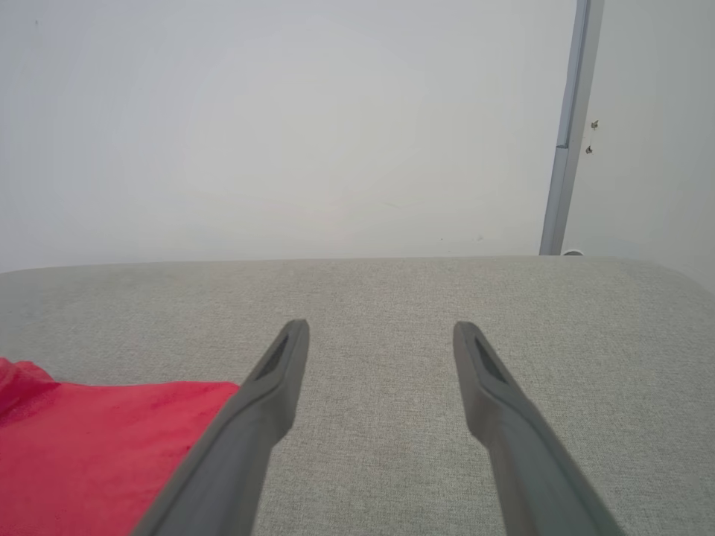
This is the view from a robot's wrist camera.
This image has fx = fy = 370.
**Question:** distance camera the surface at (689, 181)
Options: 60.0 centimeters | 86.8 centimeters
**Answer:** 60.0 centimeters

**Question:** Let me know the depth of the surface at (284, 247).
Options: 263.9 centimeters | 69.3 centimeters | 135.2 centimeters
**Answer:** 69.3 centimeters

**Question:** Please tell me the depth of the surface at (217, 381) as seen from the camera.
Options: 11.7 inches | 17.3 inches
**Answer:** 11.7 inches

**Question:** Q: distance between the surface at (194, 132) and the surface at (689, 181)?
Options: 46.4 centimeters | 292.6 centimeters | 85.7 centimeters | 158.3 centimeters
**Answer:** 85.7 centimeters

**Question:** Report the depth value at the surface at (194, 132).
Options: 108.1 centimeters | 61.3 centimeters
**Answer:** 61.3 centimeters

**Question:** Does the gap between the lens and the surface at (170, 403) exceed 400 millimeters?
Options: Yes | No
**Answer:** No

